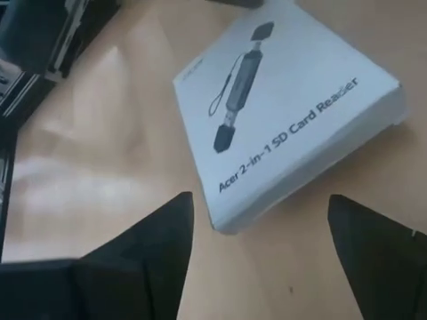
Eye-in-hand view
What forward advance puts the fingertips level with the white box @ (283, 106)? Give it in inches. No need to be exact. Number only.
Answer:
1
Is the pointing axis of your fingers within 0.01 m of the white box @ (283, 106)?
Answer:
no
